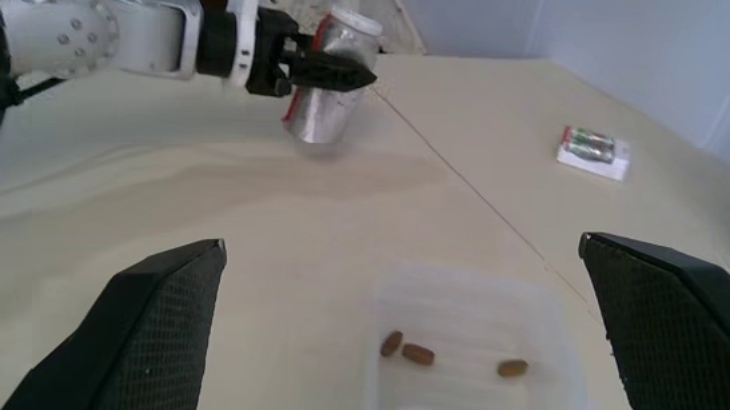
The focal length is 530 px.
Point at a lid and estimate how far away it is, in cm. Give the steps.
Pixel: (342, 14)
Opposite edges: (331, 10), (381, 32)
Size in the image = sqrt((381 - 331)^2 + (32 - 10)^2) = 55 px
Physical size: about 4.3 cm
Depth = focal length * physical size / size in the image = 530 * 4.3 / 55 = 41.4 cm
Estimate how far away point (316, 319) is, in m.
0.324
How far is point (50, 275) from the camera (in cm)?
32.1
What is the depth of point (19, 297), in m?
0.303
